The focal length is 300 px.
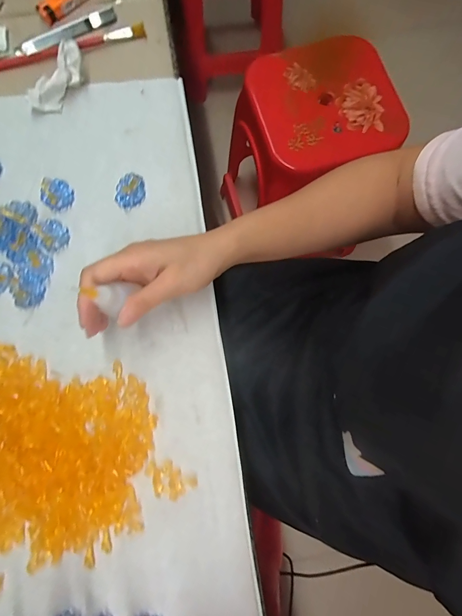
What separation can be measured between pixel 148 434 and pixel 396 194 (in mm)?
324

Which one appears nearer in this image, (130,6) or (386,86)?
(130,6)

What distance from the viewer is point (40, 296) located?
0.951ft

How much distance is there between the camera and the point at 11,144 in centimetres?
32.2

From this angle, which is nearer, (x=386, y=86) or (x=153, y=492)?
(x=153, y=492)

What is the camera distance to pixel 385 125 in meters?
0.596

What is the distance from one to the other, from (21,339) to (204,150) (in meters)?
1.098

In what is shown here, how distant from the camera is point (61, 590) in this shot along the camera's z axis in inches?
9.58

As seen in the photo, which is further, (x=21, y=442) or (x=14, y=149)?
(x=14, y=149)

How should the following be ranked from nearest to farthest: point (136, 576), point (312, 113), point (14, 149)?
point (136, 576) → point (14, 149) → point (312, 113)

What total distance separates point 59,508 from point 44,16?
51.9 centimetres

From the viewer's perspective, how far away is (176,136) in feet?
1.059

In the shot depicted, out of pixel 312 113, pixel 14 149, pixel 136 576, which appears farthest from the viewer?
pixel 312 113

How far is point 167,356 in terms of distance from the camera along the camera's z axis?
0.277 m

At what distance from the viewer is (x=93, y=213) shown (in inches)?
12.10

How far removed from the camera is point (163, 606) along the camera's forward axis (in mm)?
239

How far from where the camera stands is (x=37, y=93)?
320mm

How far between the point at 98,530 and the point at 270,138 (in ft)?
2.149

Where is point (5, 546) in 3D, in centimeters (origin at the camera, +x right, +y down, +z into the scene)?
(-18.6, 19.7, 24.5)

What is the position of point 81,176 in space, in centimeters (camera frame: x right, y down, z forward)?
(-15.9, -14.0, 31.5)

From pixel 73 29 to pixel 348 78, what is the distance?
1.709ft

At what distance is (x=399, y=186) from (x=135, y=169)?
0.875 feet

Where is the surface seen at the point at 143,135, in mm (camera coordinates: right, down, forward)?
(-95, -187, 321)
